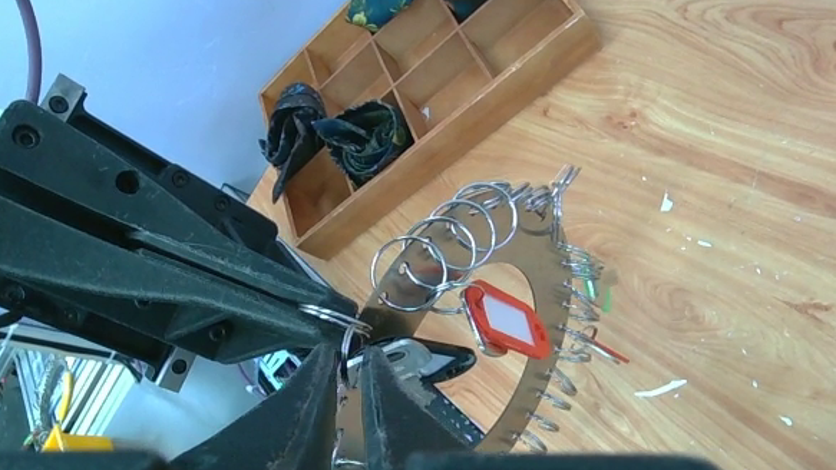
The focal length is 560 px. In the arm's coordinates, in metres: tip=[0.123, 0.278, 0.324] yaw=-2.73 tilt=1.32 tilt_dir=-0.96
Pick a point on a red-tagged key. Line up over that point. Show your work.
Red-tagged key: pixel (509, 325)
Going straight down, the gripper lands at: (425, 384)
Gap right in the picture ≈ 0.019 m
Gap up in the picture ≈ 0.022 m
Picture right, in the arm's axes = (cos(yaw), sin(yaw)) = (cos(-2.73), sin(-2.73)) = (-0.916, -0.400)
Picture up, in the arm's axes = (-sin(yaw), cos(yaw)) = (0.400, -0.916)
Move = gap right × picture right + gap up × picture up = 0.019 × (-0.916, -0.400) + 0.022 × (0.400, -0.916) = (-0.009, -0.028) m
Target = tip + move = (0.123, 0.278) + (-0.009, -0.028) = (0.114, 0.250) m
Distance to move = √((-0.009)² + (-0.028)²) = 0.029 m
Lined up before the move (within 0.02 m)? 0.029 ≥ 0.02, so no
